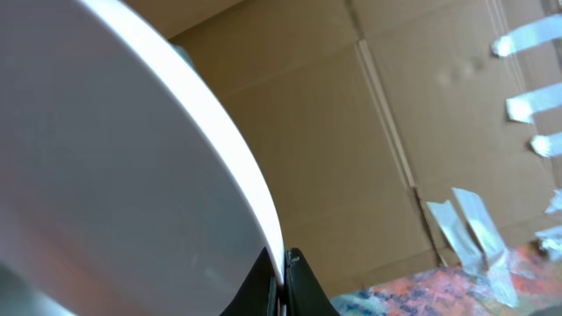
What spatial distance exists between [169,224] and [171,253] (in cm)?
1.7

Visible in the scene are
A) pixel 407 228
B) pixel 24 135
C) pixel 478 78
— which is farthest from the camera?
pixel 407 228

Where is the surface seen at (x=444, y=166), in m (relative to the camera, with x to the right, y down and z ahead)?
(0.379, 0.017, 0.660)

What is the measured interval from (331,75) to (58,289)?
0.624m

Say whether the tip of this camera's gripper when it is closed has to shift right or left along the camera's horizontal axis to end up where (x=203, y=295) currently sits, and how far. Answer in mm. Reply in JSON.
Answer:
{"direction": "left", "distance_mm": 35}

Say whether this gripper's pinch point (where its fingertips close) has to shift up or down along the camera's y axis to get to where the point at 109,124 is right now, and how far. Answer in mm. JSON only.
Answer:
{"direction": "up", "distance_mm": 46}

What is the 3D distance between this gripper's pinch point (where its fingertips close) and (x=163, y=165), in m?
0.053

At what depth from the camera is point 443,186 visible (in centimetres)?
66.7

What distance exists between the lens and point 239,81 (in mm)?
700

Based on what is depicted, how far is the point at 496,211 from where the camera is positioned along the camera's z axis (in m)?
0.658

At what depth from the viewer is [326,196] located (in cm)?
71.5

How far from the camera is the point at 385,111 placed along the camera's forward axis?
2.166ft

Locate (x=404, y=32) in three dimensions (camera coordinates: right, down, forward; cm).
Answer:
(27.0, -28.0, 62.4)

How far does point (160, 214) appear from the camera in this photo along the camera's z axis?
11.7cm

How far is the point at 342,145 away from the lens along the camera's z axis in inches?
27.19

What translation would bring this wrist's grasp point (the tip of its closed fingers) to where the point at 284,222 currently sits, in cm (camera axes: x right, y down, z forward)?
(0.7, 13.1, 64.4)

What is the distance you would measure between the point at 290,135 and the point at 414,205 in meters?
0.346

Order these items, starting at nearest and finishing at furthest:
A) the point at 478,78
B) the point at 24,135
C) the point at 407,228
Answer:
the point at 24,135 < the point at 478,78 < the point at 407,228

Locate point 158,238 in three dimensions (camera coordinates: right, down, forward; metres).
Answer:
(-0.054, 0.035, 0.125)

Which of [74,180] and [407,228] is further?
[407,228]

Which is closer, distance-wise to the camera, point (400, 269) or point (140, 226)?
point (140, 226)

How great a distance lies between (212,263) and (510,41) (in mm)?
764

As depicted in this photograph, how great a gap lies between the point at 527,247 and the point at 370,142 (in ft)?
1.452

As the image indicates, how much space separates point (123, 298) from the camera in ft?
0.502

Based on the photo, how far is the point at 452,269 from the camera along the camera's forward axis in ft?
2.283

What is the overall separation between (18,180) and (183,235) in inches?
3.28
